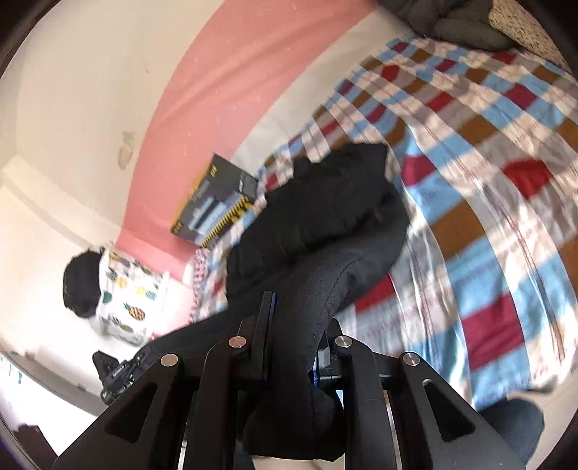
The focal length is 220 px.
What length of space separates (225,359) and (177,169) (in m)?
1.152

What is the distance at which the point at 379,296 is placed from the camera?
0.299m

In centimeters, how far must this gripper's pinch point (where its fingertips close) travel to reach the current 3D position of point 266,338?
4.9

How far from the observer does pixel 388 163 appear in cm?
41.0

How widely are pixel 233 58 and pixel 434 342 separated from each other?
1.005m

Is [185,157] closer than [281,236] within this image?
No

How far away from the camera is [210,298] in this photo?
2.700ft

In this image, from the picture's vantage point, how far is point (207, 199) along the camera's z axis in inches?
34.28

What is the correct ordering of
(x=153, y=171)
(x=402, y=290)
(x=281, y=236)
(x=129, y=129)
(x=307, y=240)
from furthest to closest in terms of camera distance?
(x=153, y=171), (x=129, y=129), (x=281, y=236), (x=307, y=240), (x=402, y=290)

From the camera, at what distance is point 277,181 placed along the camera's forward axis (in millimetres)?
808

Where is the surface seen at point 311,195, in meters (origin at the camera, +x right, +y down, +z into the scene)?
(0.048, -0.090, 0.422)

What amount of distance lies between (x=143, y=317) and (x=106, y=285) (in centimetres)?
25.0

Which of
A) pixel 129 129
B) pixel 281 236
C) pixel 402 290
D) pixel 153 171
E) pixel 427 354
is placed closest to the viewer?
pixel 427 354

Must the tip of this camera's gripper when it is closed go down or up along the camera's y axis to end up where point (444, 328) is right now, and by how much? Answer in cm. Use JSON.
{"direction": "down", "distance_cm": 6.4}

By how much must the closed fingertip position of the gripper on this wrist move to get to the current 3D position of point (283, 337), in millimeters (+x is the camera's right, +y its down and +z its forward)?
(-3, 1, -48)

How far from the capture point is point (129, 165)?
94.9 centimetres

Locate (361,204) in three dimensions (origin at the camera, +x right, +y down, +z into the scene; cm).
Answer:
(12.1, -6.2, 34.5)

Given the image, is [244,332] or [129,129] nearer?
[244,332]

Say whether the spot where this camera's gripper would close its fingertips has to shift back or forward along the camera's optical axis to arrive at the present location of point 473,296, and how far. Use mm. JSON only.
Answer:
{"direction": "forward", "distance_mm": 53}

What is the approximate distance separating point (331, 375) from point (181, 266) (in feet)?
5.595

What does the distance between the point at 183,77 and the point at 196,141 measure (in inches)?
12.66

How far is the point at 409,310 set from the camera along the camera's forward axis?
25.1cm

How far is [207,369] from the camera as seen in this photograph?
0.200 feet

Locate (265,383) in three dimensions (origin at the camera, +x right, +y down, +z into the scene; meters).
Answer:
(-0.007, 0.048, 0.064)

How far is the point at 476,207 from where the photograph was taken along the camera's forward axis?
0.717ft

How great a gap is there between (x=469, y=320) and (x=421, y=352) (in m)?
0.070

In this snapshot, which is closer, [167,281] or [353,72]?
[353,72]
